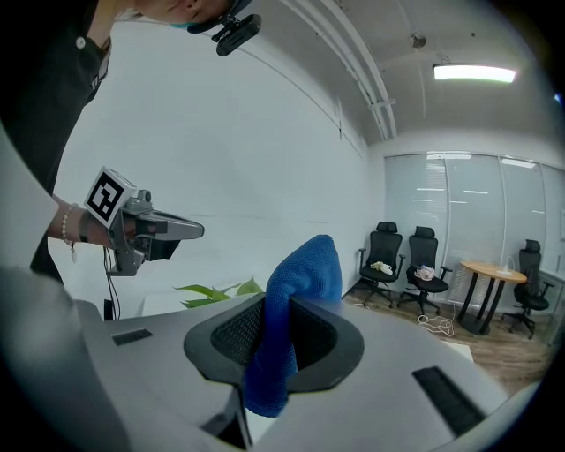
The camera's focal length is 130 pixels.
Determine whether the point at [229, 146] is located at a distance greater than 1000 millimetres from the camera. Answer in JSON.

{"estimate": false}

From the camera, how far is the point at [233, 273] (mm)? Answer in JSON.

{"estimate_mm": 610}

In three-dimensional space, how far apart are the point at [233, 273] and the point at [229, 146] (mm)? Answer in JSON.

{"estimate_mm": 606}

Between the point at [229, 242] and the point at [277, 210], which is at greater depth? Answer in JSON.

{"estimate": "point at [277, 210]"}

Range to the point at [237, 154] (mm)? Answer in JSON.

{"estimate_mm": 586}

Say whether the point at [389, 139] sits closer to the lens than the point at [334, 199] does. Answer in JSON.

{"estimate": false}

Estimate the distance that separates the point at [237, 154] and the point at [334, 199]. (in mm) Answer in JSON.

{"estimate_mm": 965}

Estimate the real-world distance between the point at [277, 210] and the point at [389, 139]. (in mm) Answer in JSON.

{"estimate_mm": 2709}

